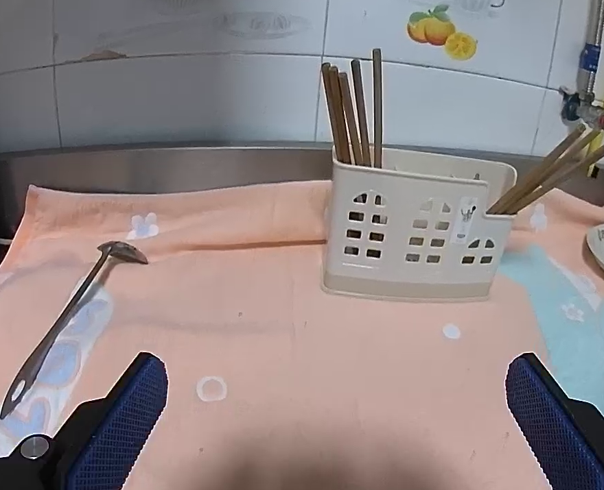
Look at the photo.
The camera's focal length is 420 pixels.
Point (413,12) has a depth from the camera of 44.1 centimeters.
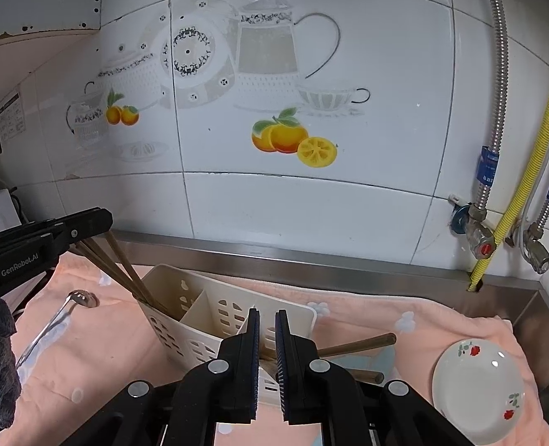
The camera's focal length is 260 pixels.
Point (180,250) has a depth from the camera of 37.0 centimeters.
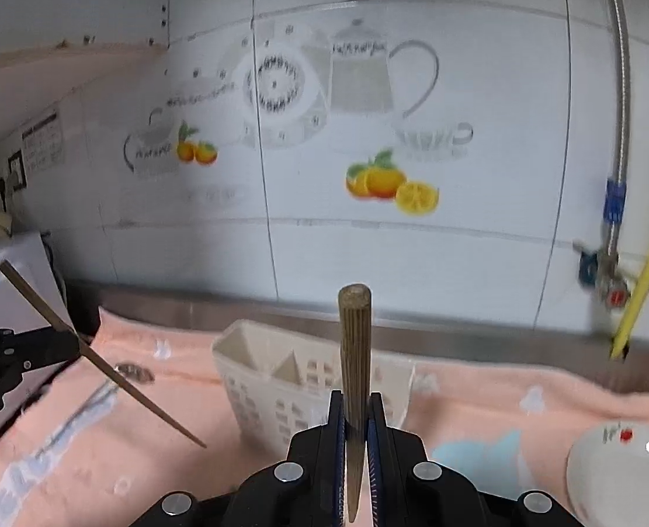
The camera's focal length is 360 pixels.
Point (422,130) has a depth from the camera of 33.7 centimeters.
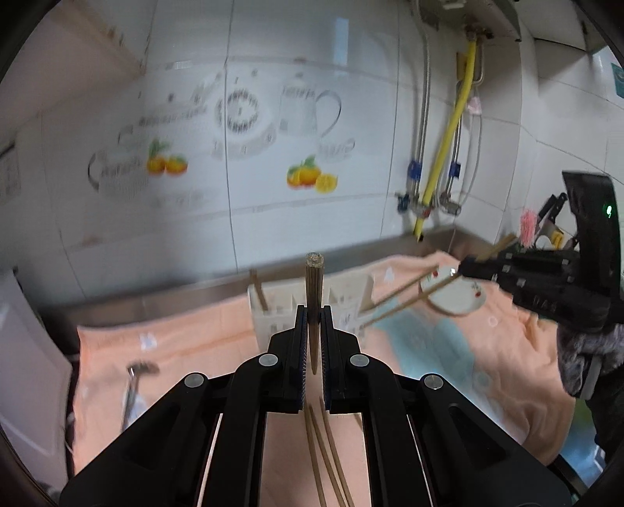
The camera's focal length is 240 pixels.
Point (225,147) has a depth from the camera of 31.9 centimeters.
